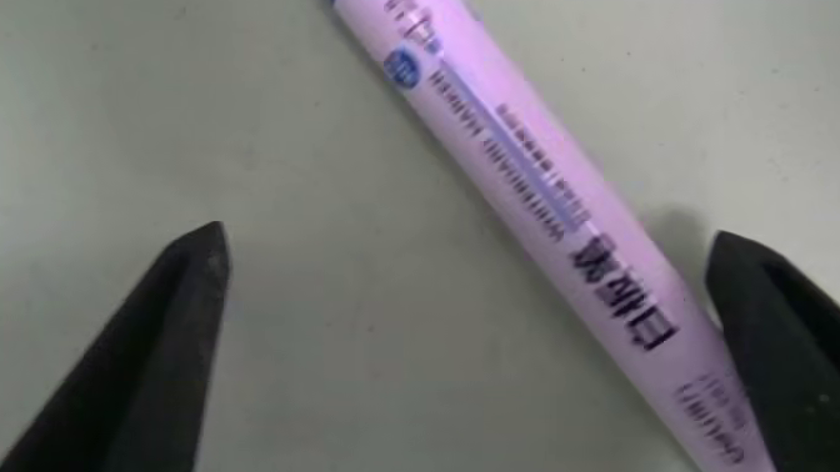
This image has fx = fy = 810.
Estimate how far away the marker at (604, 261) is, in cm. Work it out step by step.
Physical size ≈ 1.6 cm
Edge pixels: (562, 295), (644, 231)
Apparent size = √((644 − 562)² + (295 − 231)²) = 104 px
Distance = focal length × physical size / apparent size = 810 × 1.6 / 104 = 12.5 cm
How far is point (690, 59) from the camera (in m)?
0.135
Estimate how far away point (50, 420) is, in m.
0.082
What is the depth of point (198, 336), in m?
0.107
